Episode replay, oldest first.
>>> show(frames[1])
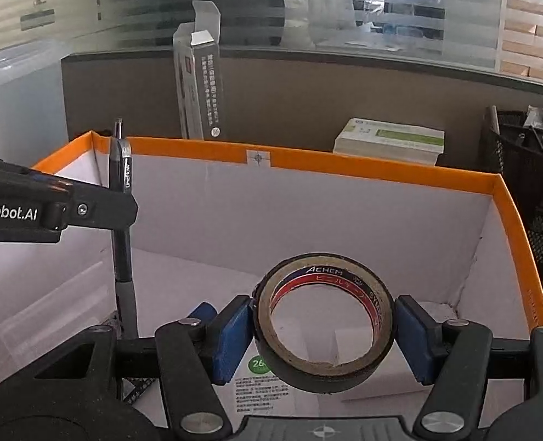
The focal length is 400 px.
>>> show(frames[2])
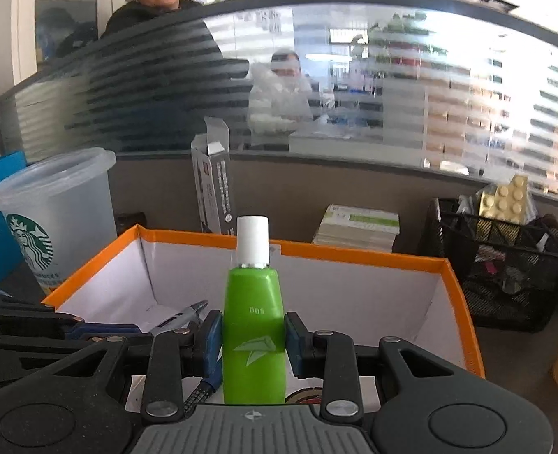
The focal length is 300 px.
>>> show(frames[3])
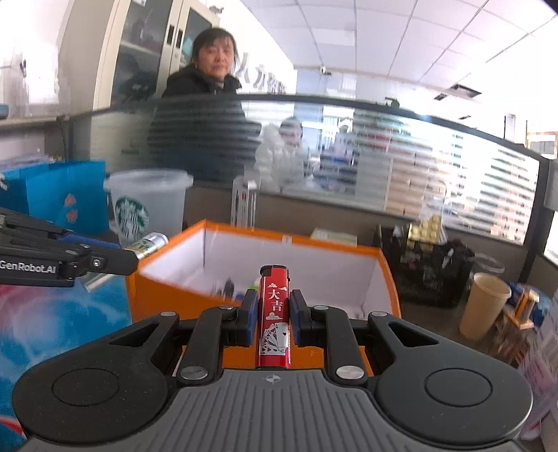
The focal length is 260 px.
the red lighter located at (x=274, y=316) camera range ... 12.0 centimeters
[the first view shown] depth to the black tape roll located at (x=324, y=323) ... 25.6 centimeters
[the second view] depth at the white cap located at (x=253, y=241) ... 13.5 centimeters
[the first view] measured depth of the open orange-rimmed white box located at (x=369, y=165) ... 22.1 centimeters
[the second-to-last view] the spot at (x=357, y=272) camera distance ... 23.4 centimeters
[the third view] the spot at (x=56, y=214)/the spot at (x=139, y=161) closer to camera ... the spot at (x=56, y=214)
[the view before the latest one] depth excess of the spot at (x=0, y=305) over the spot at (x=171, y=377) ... 6.2 centimeters
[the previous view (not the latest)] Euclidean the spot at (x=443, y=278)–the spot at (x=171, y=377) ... 21.0 centimeters
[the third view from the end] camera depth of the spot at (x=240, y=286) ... 29.0 centimeters
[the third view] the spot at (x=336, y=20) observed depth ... 236.5 centimeters
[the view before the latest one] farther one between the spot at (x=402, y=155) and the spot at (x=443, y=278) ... the spot at (x=402, y=155)
